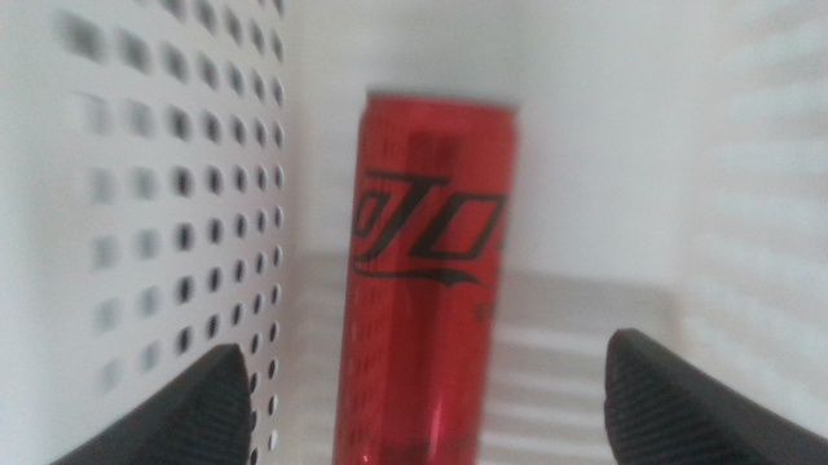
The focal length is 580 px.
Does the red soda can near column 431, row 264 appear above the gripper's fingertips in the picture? Yes.
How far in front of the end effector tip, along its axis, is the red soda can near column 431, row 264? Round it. The red soda can near column 431, row 264: 7 centimetres.
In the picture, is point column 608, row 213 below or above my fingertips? In the picture, point column 608, row 213 is above the fingertips.
